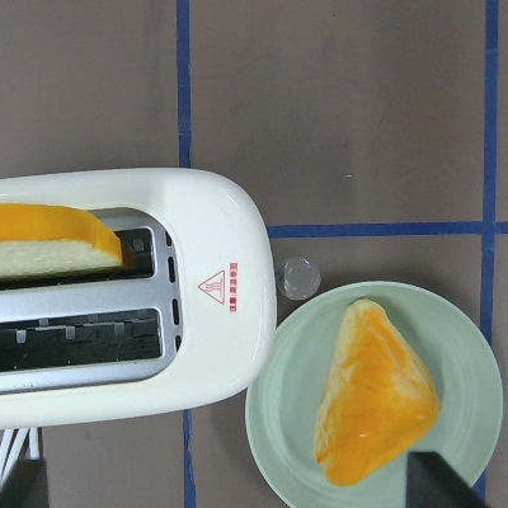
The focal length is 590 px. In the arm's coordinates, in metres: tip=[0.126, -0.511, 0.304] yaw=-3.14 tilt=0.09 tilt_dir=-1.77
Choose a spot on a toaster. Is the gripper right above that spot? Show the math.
Toaster: pixel (164, 333)
Going straight down, the gripper lands at: (198, 361)
Offset right in the image ≈ -0.017 m
Offset up in the image ≈ 0.015 m
Image right, in the arm's axes = (cos(yaw), sin(yaw)) = (cos(-3.14), sin(-3.14)) = (-1.000, -0.002)
Image up, in the arm's axes = (-sin(yaw), cos(yaw)) = (0.002, -1.000)
Move = offset right × image right + offset up × image up = -0.017 × (-1.000, -0.002) + 0.015 × (0.002, -1.000) = (0.017, -0.015) m
New position = tip + move = (0.126, -0.511) + (0.017, -0.015) = (0.143, -0.526) m
Distance to move = √(0.017² + (-0.015)²) = 0.023 m
Lined up (within 0.02 m)? 0.023 ≥ 0.02, so no
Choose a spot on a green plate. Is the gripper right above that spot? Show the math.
Green plate: pixel (285, 396)
Going straight down, the gripper lands at: (198, 361)
Offset right in the image ≈ 0.075 m
Offset up in the image ≈ -0.063 m
Image right, in the arm's axes = (cos(yaw), sin(yaw)) = (cos(-3.14), sin(-3.14)) = (-1.000, -0.002)
Image up, in the arm's axes = (-sin(yaw), cos(yaw)) = (0.002, -1.000)
Move = offset right × image right + offset up × image up = 0.075 × (-1.000, -0.002) + (-0.063) × (0.002, -1.000) = (-0.075, 0.063) m
New position = tip + move = (0.126, -0.511) + (-0.075, 0.063) = (0.051, -0.448) m
Distance to move = √((-0.075)² + 0.063²) = 0.098 m
Lined up (within 0.02 m)? 0.098 ≥ 0.02, so no
